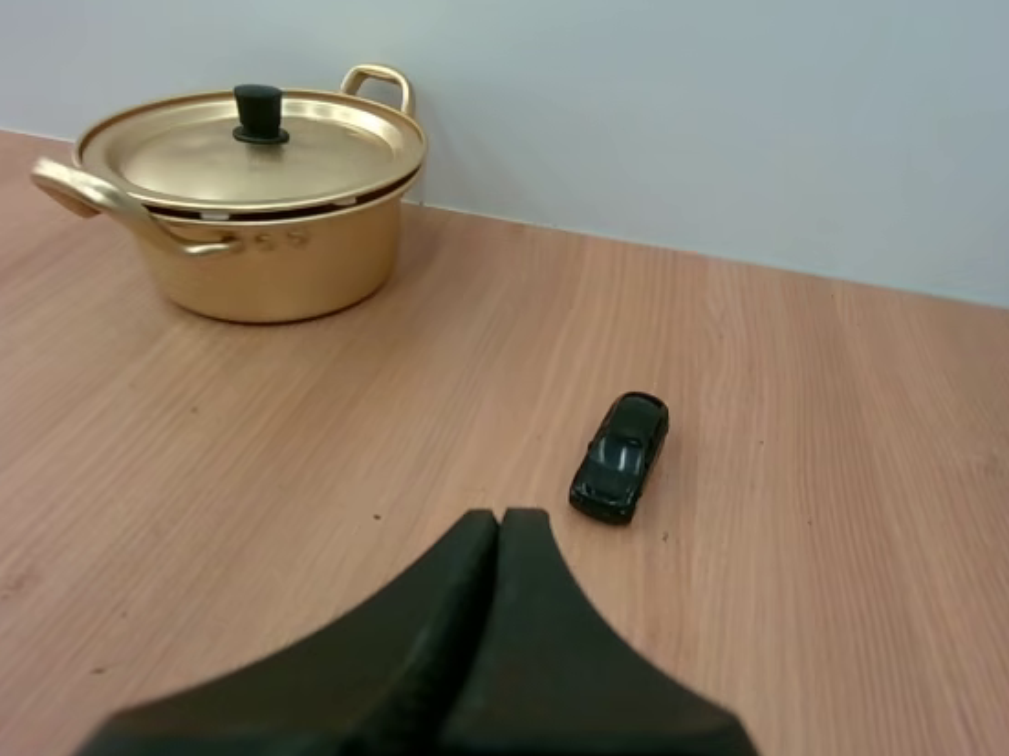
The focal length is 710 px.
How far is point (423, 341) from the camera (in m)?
0.369
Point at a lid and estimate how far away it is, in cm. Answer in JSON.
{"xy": [248, 151], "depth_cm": 35.5}
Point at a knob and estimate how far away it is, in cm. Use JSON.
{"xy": [260, 101], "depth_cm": 35.4}
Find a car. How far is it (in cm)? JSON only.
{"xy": [623, 453], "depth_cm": 29.0}
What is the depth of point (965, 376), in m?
0.400
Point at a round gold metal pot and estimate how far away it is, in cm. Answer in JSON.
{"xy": [253, 233], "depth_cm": 31.3}
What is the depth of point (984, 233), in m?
0.446
